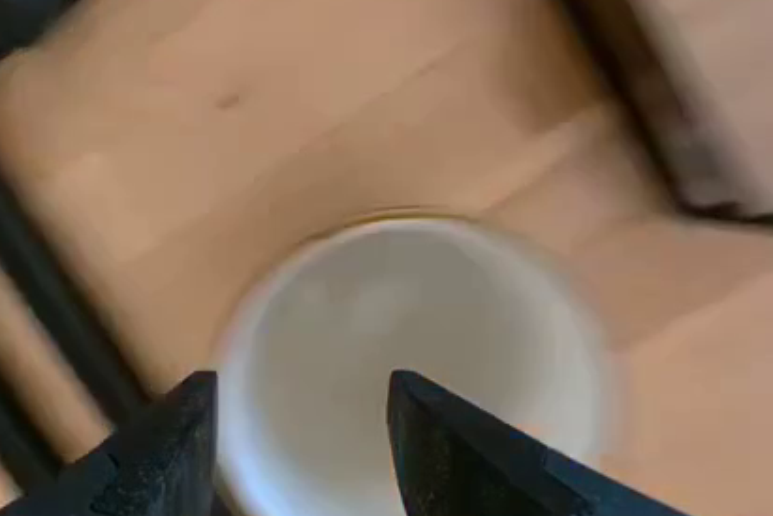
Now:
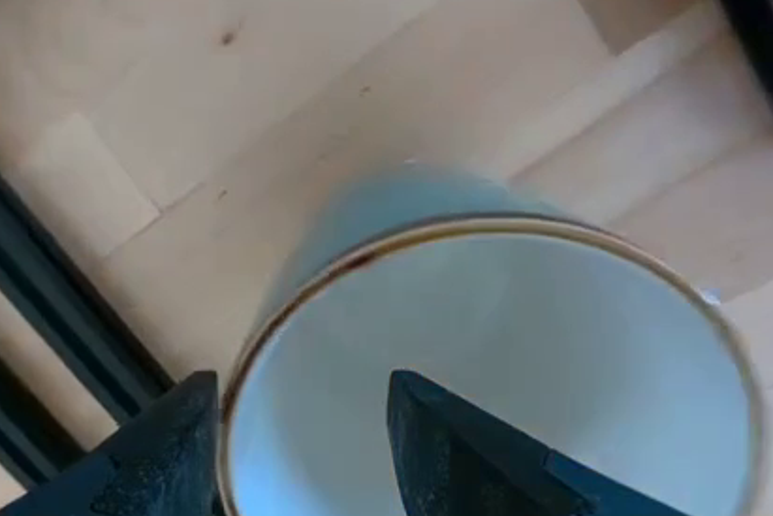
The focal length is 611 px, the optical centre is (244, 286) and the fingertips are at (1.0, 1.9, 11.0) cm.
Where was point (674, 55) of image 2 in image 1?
[578, 142]
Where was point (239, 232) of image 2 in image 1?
[225, 261]
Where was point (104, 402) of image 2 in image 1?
[93, 410]
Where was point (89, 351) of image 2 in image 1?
[85, 359]
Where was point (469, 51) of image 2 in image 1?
[420, 125]
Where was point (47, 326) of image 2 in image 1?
[48, 334]
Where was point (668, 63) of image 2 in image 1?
[574, 147]
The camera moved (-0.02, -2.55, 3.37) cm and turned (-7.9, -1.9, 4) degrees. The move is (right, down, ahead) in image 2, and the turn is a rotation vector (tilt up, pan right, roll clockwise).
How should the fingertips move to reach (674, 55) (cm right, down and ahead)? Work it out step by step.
Match in image 1: (578, 142)
Lens distortion: small
Without the rotation = (578, 142) rotated by (7.9, 1.9, -4) degrees = (607, 20)
Parallax in x = 607 - 674 = -67 px
Pixels from centre = 607 - 244 = 363 px
Depth = (focal length × move right - pixels from centre × move ahead) / parallax = (611 × (-0.02) - 363 × 3.37) / (-67) = (-12.22 - 1223.31) / (-67) = -1235.53 / (-67) = 18.4 cm
Right of the camera ≈ 13.1 cm
Down from the camera ≈ -7.0 cm
From the fingertips = (right, down, depth) - fingertips = (13.1, -7.0, 18.4) - (1.0, 1.9, 11.0) = (12.1, -8.9, 7.4) cm
Between the fingers? no
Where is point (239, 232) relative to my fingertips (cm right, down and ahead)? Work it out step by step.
Match in image 1: (225, 261)
Lens distortion: small
Without the rotation = (225, 261) rotated by (7.9, 1.9, -4) degrees = (240, 176)
Parallax in y = 176 - 232 = -56 px
Pixels from centre = 176 - 286 = -110 px
Depth = (focal length × move down - pixels from centre × move ahead) / parallax = (611 × (-2.55) - (-110) × 3.37) / (-56) = (-1558.05 - (-370.7)) / (-56) = -1187.35 / (-56) = 21.2 cm
Right of the camera = (x - centre x) × depth / focal length = (239 - 244) × 21.2 / 611 = -0.2 cm
Down from the camera = (y - centre y) × depth / focal length = (232 - 286) × 21.2 / 611 = -1.9 cm
From the fingertips = (right, down, depth) - fingertips = (-0.2, -1.9, 21.2) - (1.0, 1.9, 11.0) = (-1.2, -3.8, 10.2) cm
Between the fingers? no
